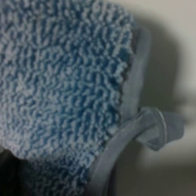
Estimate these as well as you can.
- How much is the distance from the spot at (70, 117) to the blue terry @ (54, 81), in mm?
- 13 millimeters
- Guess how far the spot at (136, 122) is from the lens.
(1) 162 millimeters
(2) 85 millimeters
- (2) 85 millimeters
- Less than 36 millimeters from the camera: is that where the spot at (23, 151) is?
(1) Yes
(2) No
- (2) No
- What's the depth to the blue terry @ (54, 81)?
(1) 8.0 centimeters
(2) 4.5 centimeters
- (1) 8.0 centimeters
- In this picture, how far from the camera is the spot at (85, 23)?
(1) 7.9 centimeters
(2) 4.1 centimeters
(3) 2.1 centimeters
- (1) 7.9 centimeters
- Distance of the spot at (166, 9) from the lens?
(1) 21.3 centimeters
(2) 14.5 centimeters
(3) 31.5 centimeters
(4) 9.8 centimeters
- (4) 9.8 centimeters
